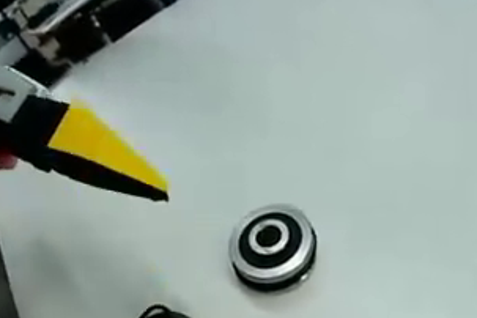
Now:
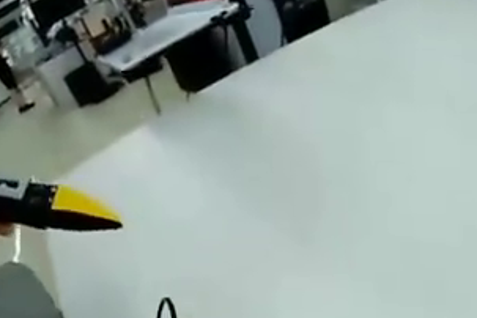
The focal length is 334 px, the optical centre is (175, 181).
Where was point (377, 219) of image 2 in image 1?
[263, 92]
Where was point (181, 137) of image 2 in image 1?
[100, 76]
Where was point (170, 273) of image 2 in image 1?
hidden
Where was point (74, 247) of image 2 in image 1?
[10, 183]
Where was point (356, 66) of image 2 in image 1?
out of view
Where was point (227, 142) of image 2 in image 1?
[137, 69]
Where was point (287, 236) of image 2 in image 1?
[181, 122]
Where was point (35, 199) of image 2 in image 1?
moved
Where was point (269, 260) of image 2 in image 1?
[165, 143]
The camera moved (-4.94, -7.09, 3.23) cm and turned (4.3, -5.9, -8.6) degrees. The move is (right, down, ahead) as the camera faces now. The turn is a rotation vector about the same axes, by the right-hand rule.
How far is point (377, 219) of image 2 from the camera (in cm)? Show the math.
In image 1: (263, 92)
Lens distortion: too large to triangulate
Depth ≈ 22.6 cm
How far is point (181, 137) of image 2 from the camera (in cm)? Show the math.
In image 1: (100, 76)
Lens distortion: too large to triangulate
Depth ≈ 46.0 cm
